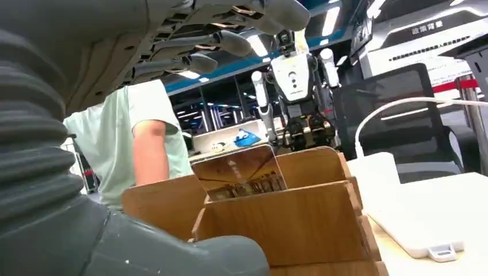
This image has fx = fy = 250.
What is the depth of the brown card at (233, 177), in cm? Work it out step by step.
Real span ~ 5.1 cm
Endpoints: (202, 185), (278, 166)
Apparent span = sqrt((278 - 202)**2 + (185 - 166)**2) = 78 px
Depth = focal length * real span / apparent span = 250 * 5.1 / 78 = 16.3 cm
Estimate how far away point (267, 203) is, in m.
0.156
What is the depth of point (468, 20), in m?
4.802
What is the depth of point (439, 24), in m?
4.922
